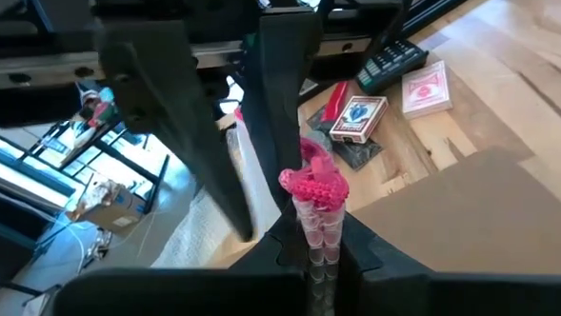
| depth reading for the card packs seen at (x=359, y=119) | 51.2 cm. |
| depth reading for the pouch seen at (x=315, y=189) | 8.8 cm. |
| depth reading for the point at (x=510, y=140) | 36.2 cm. |
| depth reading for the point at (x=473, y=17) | 52.8 cm. |
